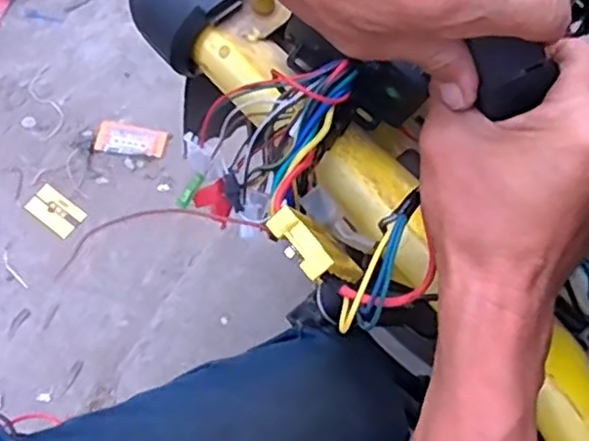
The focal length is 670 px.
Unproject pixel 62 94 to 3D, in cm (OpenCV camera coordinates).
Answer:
(-38.1, -20.7, 109.4)

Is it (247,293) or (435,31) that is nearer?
(435,31)

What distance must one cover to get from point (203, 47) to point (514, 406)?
0.269 meters

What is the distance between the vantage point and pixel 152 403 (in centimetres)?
50.7

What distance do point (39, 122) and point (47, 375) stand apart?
0.409 metres

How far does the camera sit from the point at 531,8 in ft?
0.844

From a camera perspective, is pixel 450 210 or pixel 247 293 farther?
pixel 247 293

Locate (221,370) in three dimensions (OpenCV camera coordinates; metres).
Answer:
(-0.058, 0.119, 0.532)

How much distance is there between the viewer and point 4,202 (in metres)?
1.012

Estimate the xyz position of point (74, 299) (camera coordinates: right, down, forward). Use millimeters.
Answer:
(-315, 113, 958)

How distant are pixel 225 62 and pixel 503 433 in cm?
25.9

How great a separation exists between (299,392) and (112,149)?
674 mm

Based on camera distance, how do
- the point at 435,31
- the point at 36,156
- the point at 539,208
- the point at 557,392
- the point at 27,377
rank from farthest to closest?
the point at 36,156, the point at 27,377, the point at 557,392, the point at 539,208, the point at 435,31

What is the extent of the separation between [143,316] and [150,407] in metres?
0.453

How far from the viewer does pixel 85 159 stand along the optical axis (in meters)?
1.044

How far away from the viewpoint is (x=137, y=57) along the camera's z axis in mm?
1102

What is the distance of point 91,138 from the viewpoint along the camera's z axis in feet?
3.462

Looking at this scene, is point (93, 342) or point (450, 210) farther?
point (93, 342)

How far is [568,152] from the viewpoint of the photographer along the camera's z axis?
279 millimetres

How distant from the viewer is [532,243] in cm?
29.1

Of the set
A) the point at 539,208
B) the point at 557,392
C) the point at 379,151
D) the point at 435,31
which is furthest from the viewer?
the point at 379,151

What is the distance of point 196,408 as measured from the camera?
495mm

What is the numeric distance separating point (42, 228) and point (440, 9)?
2.854ft
